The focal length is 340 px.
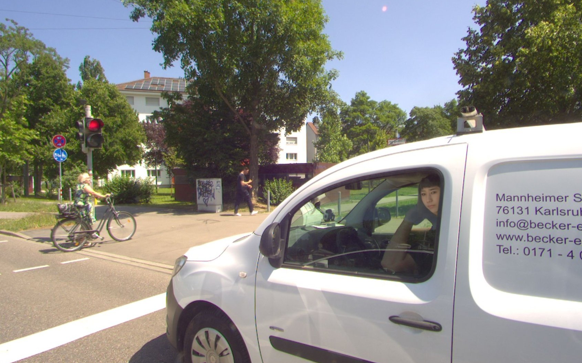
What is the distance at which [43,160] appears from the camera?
34.4 metres

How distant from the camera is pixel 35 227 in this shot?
34.0 ft

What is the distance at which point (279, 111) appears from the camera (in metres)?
15.6

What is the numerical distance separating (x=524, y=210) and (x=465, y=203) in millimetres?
225

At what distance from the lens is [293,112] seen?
14.7 m

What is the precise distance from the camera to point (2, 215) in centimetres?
1419

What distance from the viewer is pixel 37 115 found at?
33.0 metres

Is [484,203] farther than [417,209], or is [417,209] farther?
[417,209]

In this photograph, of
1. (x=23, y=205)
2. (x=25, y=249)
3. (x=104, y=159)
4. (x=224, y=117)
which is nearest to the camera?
(x=25, y=249)

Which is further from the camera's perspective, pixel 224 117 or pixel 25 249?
pixel 224 117

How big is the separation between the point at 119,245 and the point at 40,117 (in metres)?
32.9

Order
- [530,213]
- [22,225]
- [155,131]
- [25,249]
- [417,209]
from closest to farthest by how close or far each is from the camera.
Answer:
[530,213], [417,209], [25,249], [22,225], [155,131]

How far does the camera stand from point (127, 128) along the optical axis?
30.2 m

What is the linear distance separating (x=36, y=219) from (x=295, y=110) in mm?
10311

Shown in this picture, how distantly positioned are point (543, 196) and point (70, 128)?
33.1 m

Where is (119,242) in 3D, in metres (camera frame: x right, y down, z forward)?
(-4.16, 1.43, 8.23)

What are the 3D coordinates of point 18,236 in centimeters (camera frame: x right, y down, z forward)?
(-765, 149, 950)

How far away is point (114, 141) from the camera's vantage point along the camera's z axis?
94.7 ft

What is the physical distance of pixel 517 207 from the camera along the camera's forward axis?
4.72 ft

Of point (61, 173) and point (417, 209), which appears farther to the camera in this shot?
point (61, 173)

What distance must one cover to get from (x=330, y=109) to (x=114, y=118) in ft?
67.0

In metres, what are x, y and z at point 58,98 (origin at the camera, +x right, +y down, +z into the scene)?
(-23.48, -8.09, 34.23)

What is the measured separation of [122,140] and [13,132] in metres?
12.1
